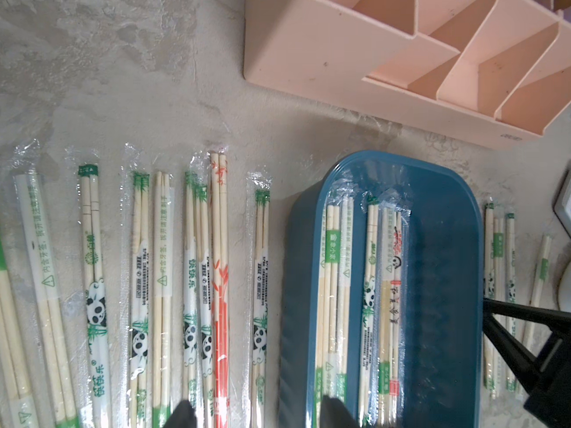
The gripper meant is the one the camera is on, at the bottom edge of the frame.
Going 40 centimetres along the direction the fingers point: short of the peach organizer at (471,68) still? Write 1 for yes and 0 for no. -> 0
Gripper needs to face the peach organizer. What's the shift across and up/down? No need to be exact. Reply in plain English. -> Needs 20 centimetres right and 11 centimetres up to point at the peach organizer.
